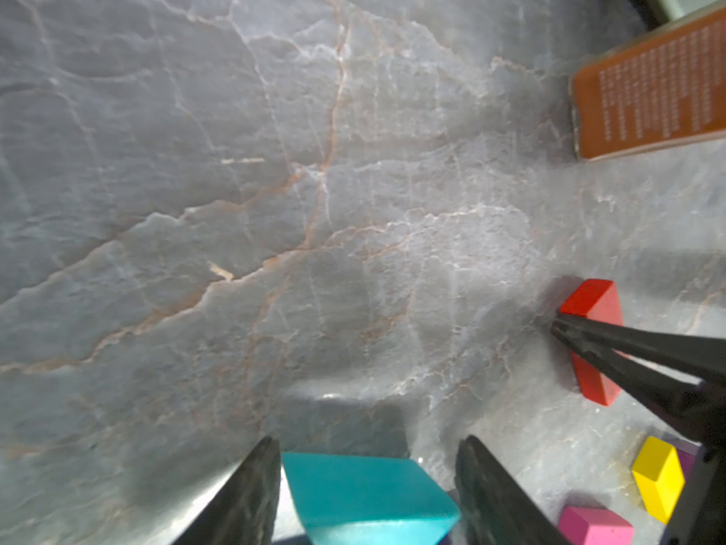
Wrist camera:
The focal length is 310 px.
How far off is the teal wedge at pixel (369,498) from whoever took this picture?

9.4 cm.

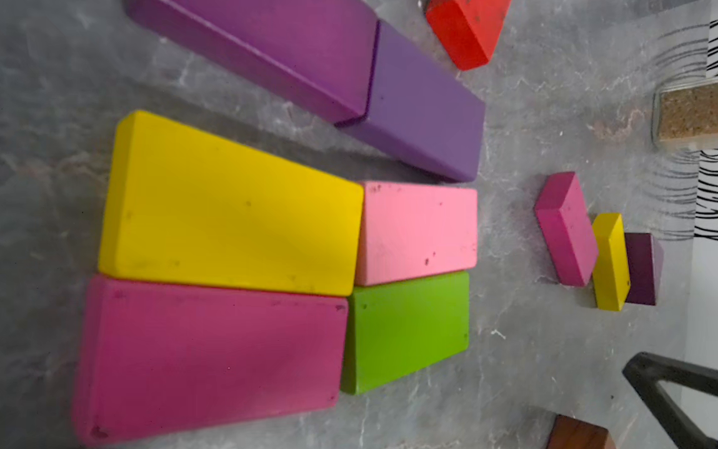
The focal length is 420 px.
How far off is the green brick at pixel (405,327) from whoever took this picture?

13.3 cm.

